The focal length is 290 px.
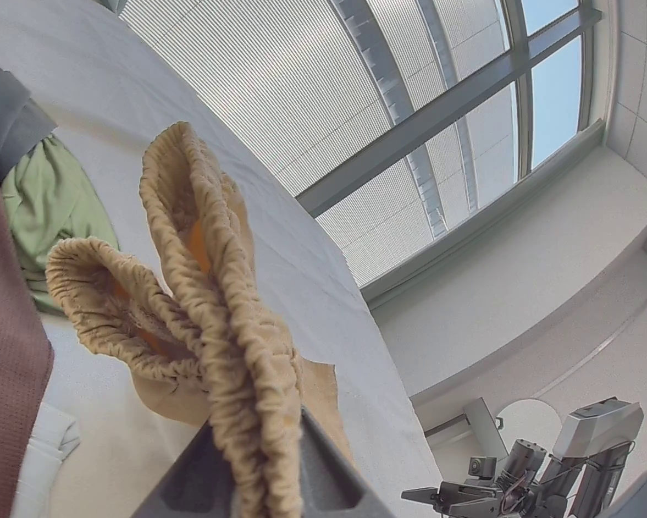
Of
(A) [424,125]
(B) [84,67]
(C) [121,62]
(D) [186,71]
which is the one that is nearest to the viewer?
(B) [84,67]

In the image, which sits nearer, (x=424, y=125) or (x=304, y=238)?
(x=304, y=238)

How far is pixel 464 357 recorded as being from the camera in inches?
75.93

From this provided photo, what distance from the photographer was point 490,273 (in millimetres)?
2052

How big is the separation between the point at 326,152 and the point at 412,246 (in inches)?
41.78

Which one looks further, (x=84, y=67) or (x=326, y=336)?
(x=326, y=336)

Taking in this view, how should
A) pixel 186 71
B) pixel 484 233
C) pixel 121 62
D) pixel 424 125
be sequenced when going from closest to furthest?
pixel 121 62 → pixel 186 71 → pixel 424 125 → pixel 484 233

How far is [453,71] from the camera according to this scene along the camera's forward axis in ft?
4.486

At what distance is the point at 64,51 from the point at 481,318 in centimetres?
240.9

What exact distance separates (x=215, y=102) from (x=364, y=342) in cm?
107.6

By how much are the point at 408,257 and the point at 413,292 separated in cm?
27.9

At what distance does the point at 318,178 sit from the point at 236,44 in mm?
830

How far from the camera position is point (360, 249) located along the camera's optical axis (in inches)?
78.00

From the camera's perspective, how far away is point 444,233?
2.091 m

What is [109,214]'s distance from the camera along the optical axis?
0.224m

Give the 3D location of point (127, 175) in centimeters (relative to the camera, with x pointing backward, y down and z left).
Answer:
(-27.5, -10.1, 22.7)

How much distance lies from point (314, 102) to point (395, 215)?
3.043ft

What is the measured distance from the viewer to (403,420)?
2.746ft

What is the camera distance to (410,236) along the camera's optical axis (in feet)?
6.805

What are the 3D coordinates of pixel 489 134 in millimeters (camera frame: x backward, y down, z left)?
(-1685, -774, -1101)

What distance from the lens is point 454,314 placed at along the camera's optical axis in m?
2.058

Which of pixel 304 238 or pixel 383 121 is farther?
pixel 383 121

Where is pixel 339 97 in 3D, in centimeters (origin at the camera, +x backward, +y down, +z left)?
(-123.8, -74.6, -10.3)
